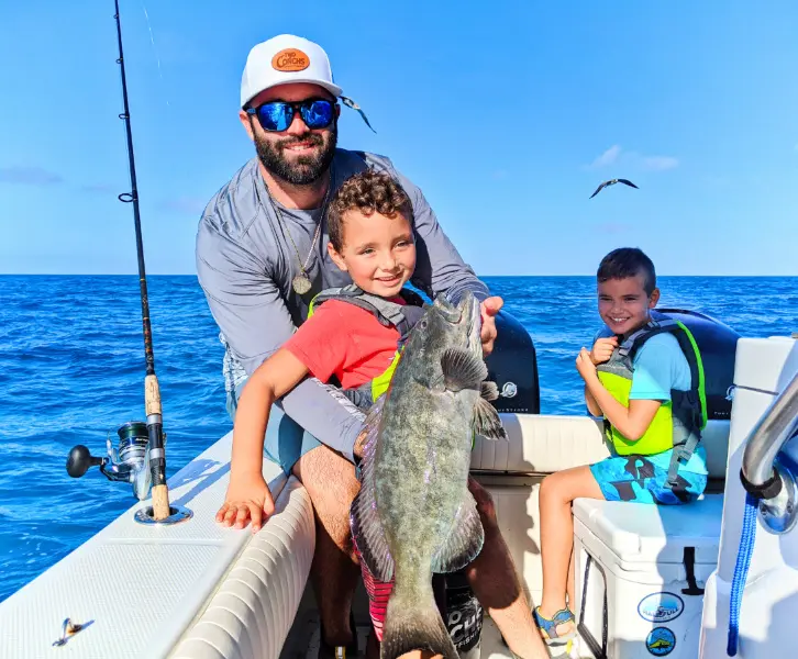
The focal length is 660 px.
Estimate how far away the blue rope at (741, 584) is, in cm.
149.8
